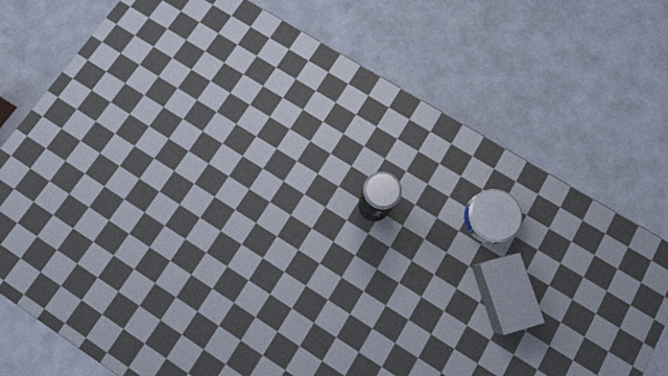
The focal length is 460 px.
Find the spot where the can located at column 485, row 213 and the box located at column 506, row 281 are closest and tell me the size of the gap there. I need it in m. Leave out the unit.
0.022
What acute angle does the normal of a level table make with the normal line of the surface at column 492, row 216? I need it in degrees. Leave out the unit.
0
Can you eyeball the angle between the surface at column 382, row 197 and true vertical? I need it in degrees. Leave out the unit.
90
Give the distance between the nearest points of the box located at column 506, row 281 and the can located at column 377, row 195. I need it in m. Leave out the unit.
0.156
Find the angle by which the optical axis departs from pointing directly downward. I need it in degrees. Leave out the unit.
12
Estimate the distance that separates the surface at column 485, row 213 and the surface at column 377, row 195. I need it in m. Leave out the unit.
0.206
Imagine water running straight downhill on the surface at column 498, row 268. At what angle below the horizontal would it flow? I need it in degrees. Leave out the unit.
0
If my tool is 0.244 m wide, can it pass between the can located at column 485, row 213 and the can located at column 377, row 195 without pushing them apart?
No.
